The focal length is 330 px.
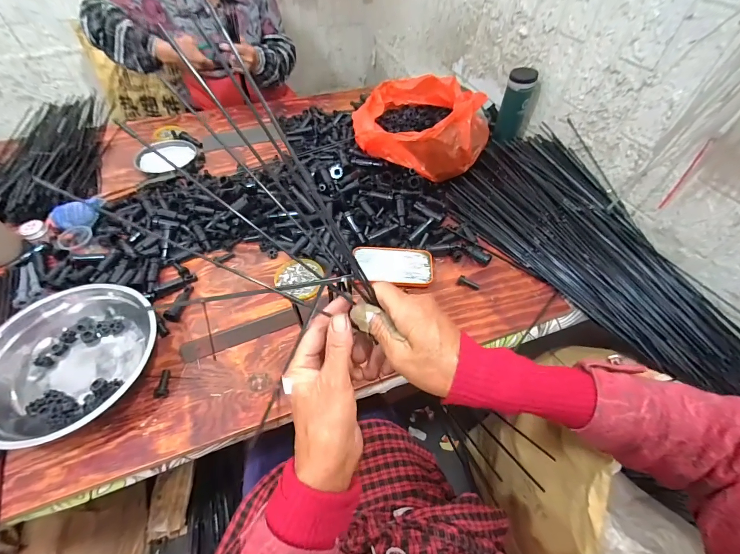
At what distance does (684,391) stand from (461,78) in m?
1.064

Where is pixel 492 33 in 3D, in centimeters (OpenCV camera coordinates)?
(32.4, -64.7, 88.3)

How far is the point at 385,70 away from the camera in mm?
1573

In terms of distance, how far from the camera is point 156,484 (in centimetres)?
96.2

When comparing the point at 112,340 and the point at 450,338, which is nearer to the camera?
the point at 450,338

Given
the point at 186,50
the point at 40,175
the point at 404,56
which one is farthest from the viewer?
the point at 404,56

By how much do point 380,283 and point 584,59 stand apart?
70.5 centimetres

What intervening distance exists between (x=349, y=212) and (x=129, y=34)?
88.9 centimetres

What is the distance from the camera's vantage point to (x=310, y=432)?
258 mm

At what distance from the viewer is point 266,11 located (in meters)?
1.152

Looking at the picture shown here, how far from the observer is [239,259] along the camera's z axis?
24.53 inches

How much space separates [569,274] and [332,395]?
20.56 inches

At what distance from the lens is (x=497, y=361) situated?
0.871ft

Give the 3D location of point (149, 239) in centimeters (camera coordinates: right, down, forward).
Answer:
(-41.9, -7.2, 63.1)

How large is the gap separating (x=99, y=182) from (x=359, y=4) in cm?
151.5

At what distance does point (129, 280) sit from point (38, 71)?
5.225 ft

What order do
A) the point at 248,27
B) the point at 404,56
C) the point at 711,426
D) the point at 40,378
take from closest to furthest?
the point at 711,426 → the point at 40,378 → the point at 248,27 → the point at 404,56

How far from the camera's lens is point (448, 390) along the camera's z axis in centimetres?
26.2

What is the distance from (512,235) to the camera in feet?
2.151

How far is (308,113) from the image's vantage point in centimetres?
95.7

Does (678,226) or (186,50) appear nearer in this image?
(678,226)

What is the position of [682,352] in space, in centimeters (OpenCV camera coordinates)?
(47.0, 11.4, 50.1)

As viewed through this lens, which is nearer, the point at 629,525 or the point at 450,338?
the point at 450,338
